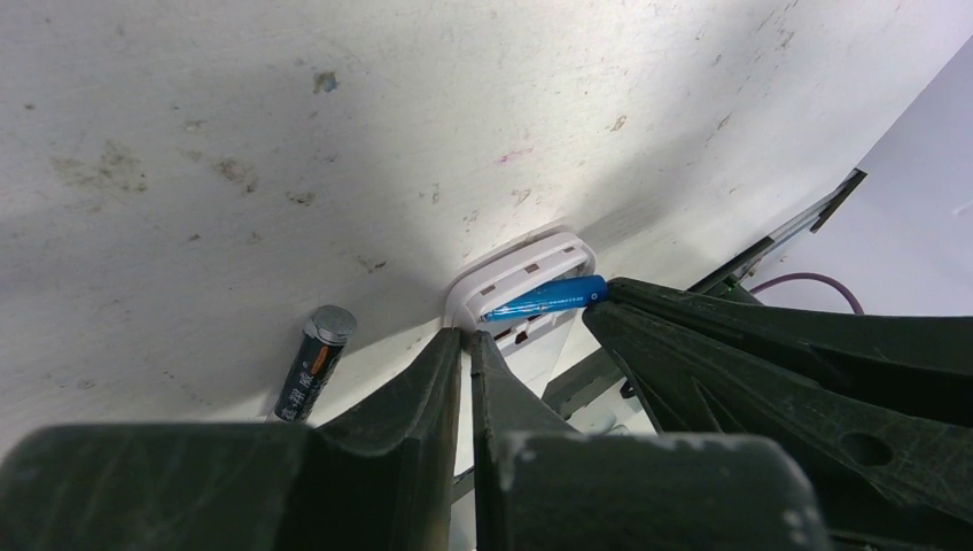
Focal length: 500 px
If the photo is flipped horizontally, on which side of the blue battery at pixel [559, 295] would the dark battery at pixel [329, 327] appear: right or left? right
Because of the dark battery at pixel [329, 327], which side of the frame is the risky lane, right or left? left
